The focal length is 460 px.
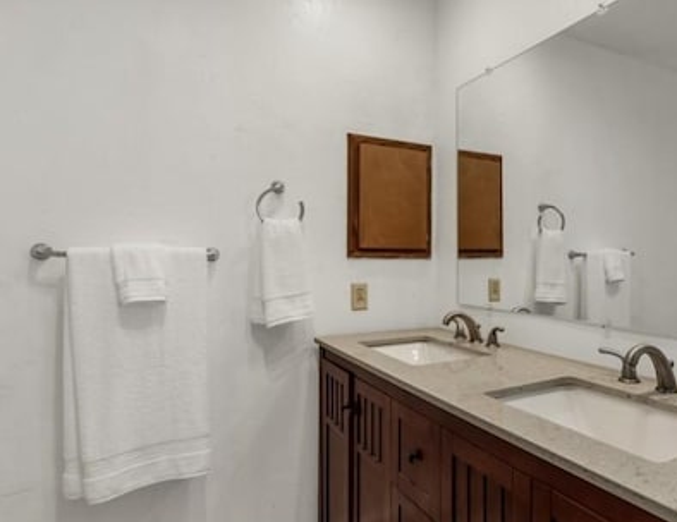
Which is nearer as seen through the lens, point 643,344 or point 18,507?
point 643,344

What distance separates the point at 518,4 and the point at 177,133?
1277 mm

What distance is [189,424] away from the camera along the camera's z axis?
5.05 feet

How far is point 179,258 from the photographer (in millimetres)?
1573

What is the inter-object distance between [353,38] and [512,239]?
41.2 inches

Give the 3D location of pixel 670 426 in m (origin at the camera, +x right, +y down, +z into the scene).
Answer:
(0.74, 0.37, 0.95)

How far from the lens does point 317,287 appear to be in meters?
1.85

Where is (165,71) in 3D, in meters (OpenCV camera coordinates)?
(-0.57, -0.63, 1.67)

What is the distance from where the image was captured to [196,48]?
1719mm

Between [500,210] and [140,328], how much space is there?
1328 mm

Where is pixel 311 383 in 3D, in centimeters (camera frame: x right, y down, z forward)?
(-10, 50, 183)

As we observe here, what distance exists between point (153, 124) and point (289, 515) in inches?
60.0

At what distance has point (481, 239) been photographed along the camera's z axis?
1827 mm

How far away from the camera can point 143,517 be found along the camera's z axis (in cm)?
156

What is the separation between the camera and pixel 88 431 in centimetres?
140

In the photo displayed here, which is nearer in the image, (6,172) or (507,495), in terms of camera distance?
(507,495)

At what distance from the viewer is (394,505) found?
47.9 inches

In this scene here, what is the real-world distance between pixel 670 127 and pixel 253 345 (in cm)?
148

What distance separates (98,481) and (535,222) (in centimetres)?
162

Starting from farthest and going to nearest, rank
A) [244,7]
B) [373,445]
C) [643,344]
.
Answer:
[244,7] > [373,445] > [643,344]

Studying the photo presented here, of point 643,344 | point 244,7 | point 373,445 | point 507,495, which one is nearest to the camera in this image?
point 507,495

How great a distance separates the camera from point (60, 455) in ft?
4.86

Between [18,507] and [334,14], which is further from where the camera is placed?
[334,14]
